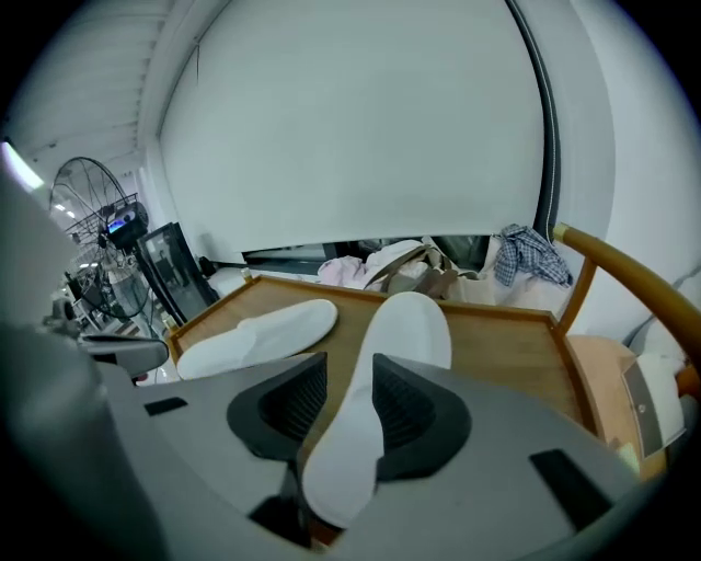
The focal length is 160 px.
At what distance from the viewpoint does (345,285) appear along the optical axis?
2.380ft

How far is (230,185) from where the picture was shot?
0.786 m

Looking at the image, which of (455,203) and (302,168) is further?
(302,168)

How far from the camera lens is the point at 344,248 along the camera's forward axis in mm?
830

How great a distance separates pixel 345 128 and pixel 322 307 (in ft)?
1.964

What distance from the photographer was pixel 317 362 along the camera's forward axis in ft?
0.282

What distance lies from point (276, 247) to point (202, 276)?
3.664ft

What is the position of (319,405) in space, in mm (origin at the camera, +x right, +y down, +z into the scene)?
(-20, 77, 85)

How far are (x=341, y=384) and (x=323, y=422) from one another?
0.148 feet

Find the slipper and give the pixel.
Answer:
(411,323)

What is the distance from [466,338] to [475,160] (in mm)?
542

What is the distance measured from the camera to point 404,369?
0.076 meters

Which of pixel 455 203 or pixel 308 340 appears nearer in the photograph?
pixel 308 340

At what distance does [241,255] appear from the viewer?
119.3 cm

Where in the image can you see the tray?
(504,352)

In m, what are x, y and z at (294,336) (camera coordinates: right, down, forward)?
(-0.082, 0.084, 0.220)

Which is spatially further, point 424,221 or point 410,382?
point 424,221

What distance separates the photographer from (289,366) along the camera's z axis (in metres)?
0.074

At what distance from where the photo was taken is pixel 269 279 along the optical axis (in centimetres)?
41.3
